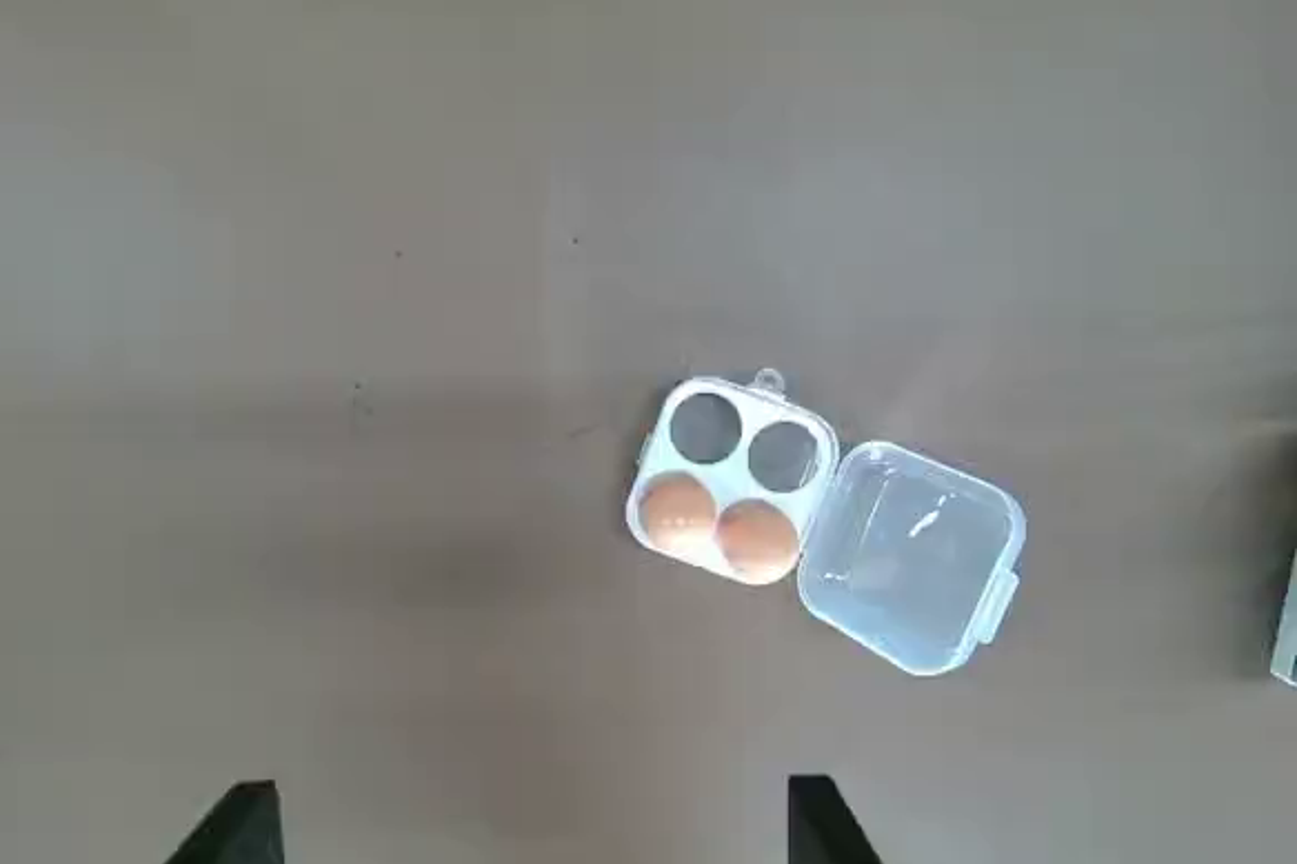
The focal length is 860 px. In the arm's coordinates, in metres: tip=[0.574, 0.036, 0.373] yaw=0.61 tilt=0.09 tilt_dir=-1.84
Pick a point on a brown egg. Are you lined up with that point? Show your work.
Brown egg: pixel (756, 534)
Going straight down, the gripper lands at: (620, 466)
Error right in the image ≈ 0.074 m
Error up in the image ≈ -0.026 m
Image right, in the arm's axes = (cos(yaw), sin(yaw)) = (cos(0.61), sin(0.61)) = (0.820, 0.573)
Image up, in the arm's axes = (-sin(yaw), cos(yaw)) = (-0.573, 0.820)
Move = error right × image right + error up × image up = 0.074 × (0.820, 0.573) + (-0.026) × (-0.573, 0.820) = (0.076, 0.021) m
Target = tip + move = (0.574, 0.036) + (0.076, 0.021) = (0.650, 0.057) m
Distance to move = √(0.076² + 0.021²) = 0.079 m
Lined up (within 0.02 m)? 0.079 ≥ 0.02, so no
